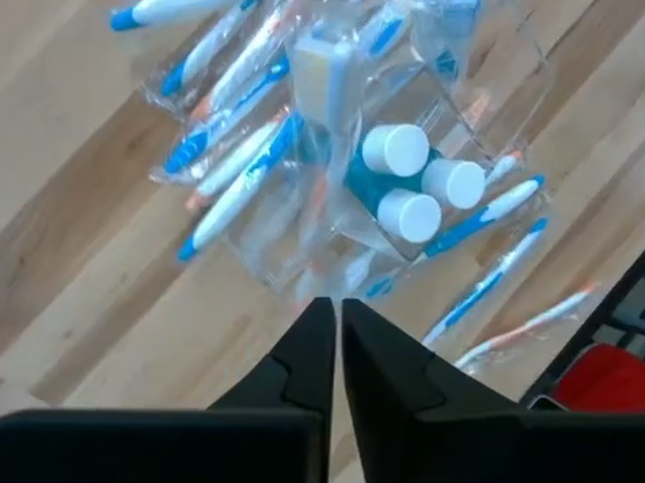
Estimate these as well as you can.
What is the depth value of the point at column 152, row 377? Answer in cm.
The point at column 152, row 377 sits about 26.4 cm away.
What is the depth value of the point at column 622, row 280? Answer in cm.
The point at column 622, row 280 sits about 43.8 cm away.
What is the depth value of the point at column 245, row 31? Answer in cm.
The point at column 245, row 31 sits about 24.1 cm away.
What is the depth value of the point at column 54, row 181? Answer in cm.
The point at column 54, row 181 sits about 22.1 cm away.
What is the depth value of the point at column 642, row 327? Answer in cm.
The point at column 642, row 327 sits about 100.4 cm away.
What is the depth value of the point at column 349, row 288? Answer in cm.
The point at column 349, row 288 sits about 30.9 cm away.
